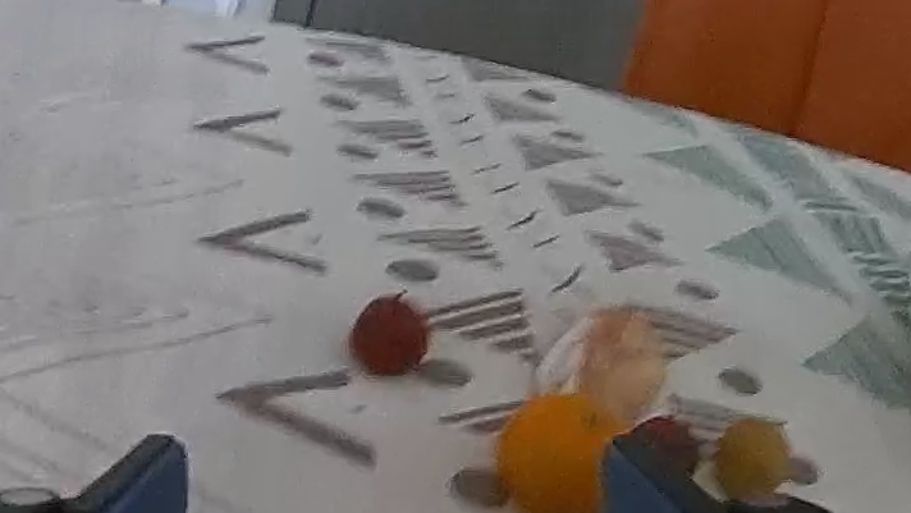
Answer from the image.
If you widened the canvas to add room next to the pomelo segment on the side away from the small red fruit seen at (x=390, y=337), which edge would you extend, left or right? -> right
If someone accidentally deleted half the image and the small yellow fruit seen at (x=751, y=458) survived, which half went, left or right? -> left
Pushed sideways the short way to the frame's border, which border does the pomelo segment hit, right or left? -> right
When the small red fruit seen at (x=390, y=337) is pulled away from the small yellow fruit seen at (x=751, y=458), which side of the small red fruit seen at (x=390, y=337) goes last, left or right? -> right
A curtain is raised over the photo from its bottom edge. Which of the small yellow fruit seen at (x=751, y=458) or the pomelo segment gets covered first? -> the small yellow fruit
